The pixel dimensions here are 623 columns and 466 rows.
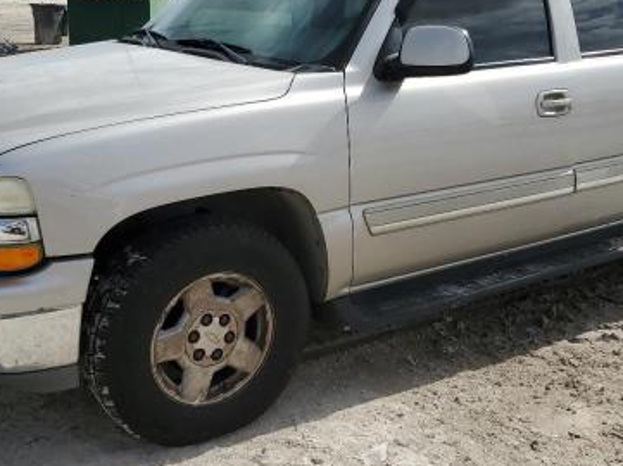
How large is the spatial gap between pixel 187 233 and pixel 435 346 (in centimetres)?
166

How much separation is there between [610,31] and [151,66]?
2144mm

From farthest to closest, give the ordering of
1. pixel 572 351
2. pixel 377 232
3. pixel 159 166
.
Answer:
pixel 572 351
pixel 377 232
pixel 159 166

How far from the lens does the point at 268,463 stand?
3313 millimetres

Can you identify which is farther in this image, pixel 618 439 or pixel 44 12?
pixel 44 12

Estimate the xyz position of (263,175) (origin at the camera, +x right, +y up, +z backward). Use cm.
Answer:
(-16, 20, -317)

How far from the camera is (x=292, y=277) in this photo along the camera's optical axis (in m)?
3.36

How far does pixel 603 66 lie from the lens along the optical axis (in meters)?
4.14

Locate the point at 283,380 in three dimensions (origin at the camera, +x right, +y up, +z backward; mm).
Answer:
(-103, -552, -3525)

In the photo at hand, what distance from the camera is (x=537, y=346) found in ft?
14.4

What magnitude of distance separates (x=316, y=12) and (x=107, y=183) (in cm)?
124

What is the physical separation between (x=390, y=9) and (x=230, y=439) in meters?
1.73

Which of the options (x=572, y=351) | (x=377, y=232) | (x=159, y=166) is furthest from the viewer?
(x=572, y=351)

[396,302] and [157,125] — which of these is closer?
[157,125]

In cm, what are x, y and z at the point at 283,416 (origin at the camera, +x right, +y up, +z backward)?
(-11, -71, -364)

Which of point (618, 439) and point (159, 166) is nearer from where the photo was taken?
point (159, 166)

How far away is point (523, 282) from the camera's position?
4059mm

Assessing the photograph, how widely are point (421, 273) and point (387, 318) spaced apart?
12.6 inches

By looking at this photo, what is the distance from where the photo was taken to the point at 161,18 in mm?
4387

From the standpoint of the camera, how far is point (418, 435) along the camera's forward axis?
3518 millimetres

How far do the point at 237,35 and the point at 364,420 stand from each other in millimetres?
1628

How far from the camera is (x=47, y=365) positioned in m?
2.97

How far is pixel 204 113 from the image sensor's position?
3082mm
